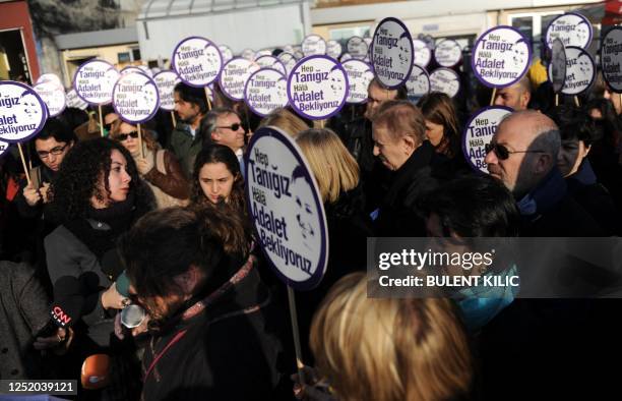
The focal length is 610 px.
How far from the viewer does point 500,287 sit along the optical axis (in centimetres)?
202

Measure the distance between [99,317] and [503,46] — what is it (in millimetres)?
4607

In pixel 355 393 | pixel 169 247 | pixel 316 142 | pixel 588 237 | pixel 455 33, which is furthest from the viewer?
pixel 455 33

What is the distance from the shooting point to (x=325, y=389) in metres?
1.83

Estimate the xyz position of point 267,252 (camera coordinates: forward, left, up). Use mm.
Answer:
(2150, 152, -185)

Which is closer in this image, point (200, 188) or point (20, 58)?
point (200, 188)

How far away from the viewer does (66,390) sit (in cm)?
279

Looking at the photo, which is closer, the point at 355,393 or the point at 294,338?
the point at 355,393

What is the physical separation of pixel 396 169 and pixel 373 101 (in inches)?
96.9

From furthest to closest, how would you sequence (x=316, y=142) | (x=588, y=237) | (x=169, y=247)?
(x=316, y=142) → (x=588, y=237) → (x=169, y=247)

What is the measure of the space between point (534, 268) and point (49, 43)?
25.1 m

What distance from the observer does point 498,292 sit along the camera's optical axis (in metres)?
2.01

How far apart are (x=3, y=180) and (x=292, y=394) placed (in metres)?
4.72

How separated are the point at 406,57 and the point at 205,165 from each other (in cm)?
286

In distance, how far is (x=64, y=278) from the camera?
2.89m

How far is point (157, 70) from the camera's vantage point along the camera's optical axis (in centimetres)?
1238

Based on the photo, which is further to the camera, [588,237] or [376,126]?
[376,126]

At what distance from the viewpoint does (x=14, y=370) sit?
287cm

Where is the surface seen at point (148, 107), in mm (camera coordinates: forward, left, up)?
(6543, 1740, 998)

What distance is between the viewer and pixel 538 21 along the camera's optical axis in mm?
22453

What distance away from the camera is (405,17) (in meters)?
22.6

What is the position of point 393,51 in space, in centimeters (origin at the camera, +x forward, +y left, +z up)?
(596, -81, 146)

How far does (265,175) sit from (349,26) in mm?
22086
